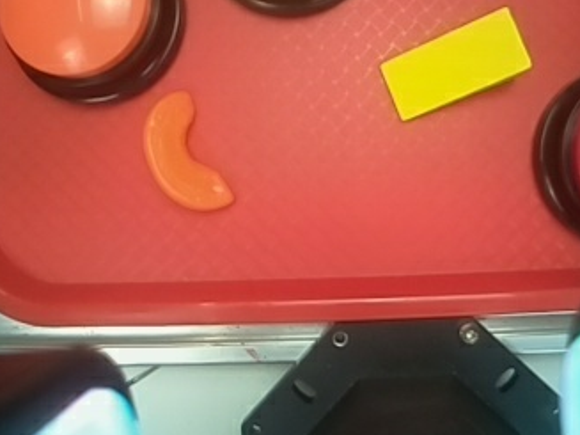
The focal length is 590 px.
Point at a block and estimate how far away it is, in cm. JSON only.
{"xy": [481, 55], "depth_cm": 27.4}
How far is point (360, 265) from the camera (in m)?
0.28
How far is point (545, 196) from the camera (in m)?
0.28
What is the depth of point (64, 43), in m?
0.26
